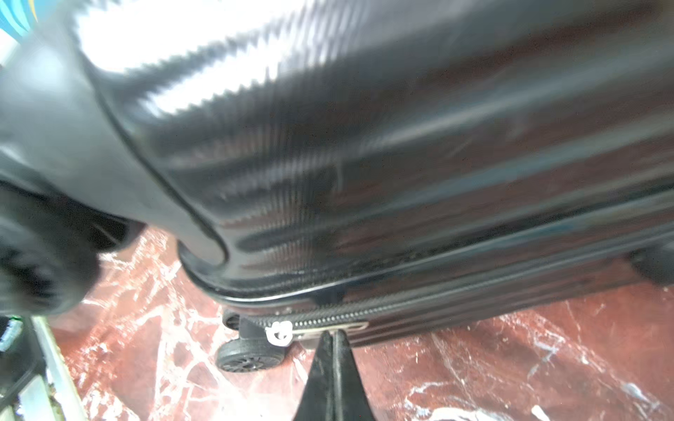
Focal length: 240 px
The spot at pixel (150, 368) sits 237 mm from the camera.
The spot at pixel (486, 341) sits 175 mm from the camera.
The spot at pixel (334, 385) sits 67 mm from the camera.
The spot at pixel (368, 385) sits 180 mm from the camera.
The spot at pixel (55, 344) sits 286 mm from the camera.
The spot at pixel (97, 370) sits 252 mm from the camera.
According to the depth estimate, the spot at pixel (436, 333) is 187 mm from the camera.
